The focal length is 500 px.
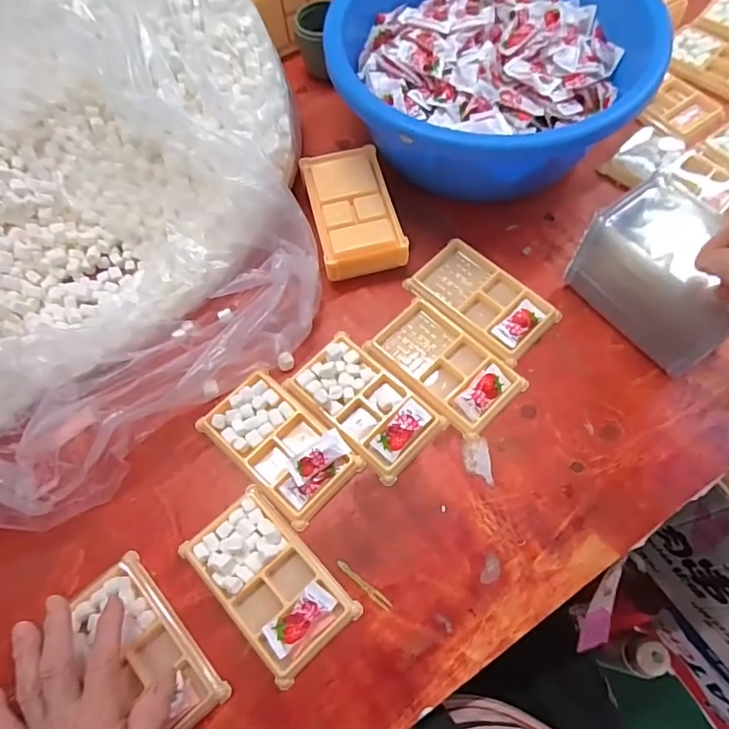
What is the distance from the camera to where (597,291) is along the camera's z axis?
47.1 cm

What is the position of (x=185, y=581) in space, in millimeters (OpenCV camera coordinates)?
(-146, 179, 394)

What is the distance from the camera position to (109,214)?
0.546 m

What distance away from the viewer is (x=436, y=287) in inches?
20.29

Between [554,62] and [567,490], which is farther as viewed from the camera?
[554,62]

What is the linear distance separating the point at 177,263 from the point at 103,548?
0.268 metres

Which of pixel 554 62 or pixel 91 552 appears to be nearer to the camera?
pixel 91 552

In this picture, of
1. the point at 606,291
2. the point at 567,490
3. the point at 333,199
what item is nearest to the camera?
the point at 567,490

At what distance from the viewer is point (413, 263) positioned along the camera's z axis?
0.528 m

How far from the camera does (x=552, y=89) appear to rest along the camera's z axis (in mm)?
528

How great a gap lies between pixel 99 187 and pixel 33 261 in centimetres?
10.3

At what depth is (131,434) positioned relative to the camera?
40.1 cm

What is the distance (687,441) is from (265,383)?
1.243 feet

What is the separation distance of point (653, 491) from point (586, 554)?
0.081 metres

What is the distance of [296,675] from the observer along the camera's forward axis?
13.96 inches

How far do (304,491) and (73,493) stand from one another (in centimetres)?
19.6

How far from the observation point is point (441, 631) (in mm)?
366

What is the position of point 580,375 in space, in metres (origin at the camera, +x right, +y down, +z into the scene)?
(0.204, 0.012, 0.461)

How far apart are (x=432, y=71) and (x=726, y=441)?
45.6 cm

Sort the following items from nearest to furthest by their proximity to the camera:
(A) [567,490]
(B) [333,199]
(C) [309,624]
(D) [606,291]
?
(C) [309,624] < (A) [567,490] < (D) [606,291] < (B) [333,199]

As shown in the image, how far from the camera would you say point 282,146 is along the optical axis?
0.500 meters

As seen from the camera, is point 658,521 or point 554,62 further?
point 554,62

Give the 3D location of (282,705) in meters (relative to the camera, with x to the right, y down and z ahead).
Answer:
(-0.061, 0.253, 0.347)
